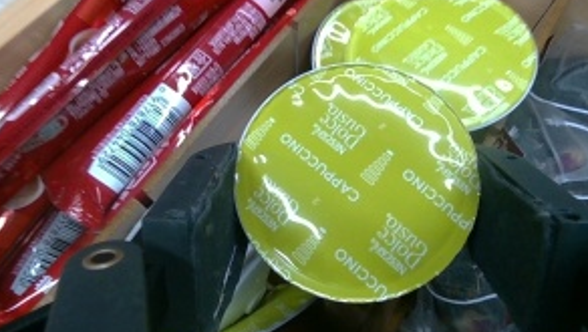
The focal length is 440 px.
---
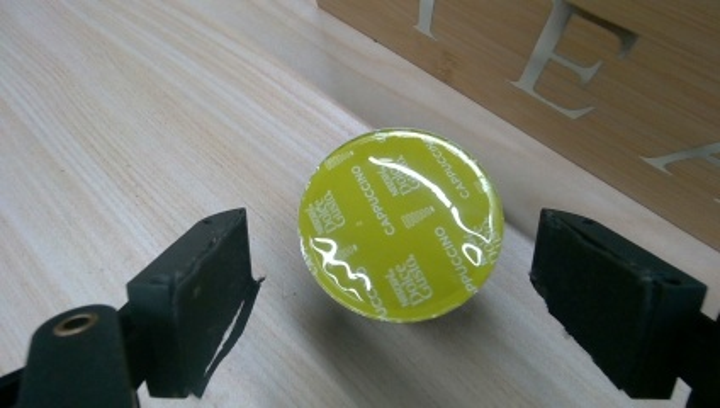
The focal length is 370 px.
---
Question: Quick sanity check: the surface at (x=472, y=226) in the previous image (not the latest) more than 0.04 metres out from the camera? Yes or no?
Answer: Yes

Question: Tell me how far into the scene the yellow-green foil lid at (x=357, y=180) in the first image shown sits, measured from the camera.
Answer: Approx. 0.087 metres

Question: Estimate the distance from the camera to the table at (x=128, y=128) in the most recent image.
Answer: Approx. 0.161 metres

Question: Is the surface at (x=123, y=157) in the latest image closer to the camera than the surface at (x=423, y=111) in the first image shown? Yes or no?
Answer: No

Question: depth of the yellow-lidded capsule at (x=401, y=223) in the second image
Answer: Approx. 0.093 metres

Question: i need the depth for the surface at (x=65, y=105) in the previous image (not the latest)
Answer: Approx. 0.119 metres

